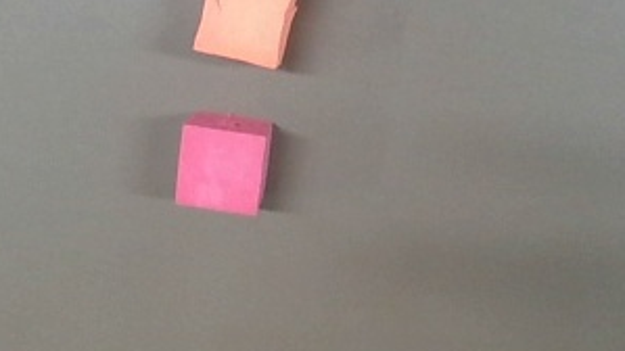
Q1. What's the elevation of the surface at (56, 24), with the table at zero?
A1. 0.0 cm

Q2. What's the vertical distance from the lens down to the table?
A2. 61.7 cm

